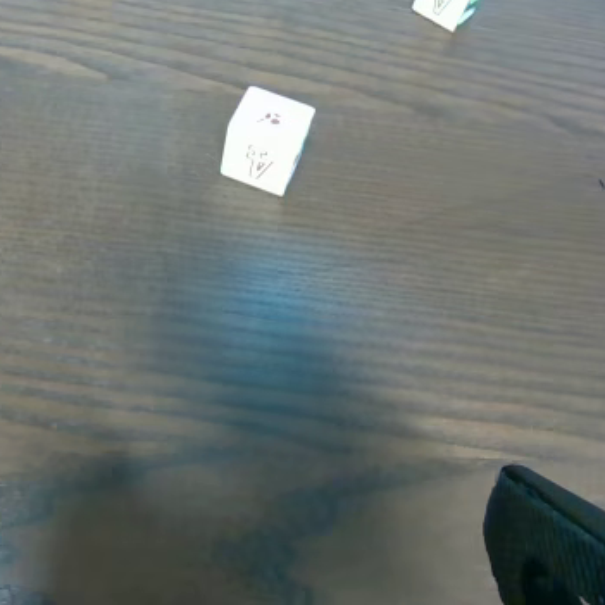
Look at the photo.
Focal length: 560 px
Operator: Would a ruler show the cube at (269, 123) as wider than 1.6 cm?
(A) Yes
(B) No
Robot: A
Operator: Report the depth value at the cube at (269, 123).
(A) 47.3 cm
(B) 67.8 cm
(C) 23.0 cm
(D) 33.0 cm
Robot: C
